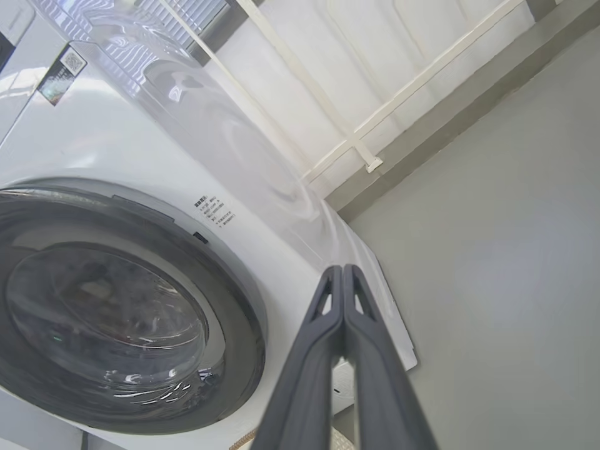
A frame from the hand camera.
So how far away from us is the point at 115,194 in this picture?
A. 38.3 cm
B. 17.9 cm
A
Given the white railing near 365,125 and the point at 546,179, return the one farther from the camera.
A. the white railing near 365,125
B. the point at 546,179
A
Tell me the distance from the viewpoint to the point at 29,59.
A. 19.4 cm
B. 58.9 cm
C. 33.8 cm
C
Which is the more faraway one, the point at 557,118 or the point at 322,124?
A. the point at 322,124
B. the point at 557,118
A
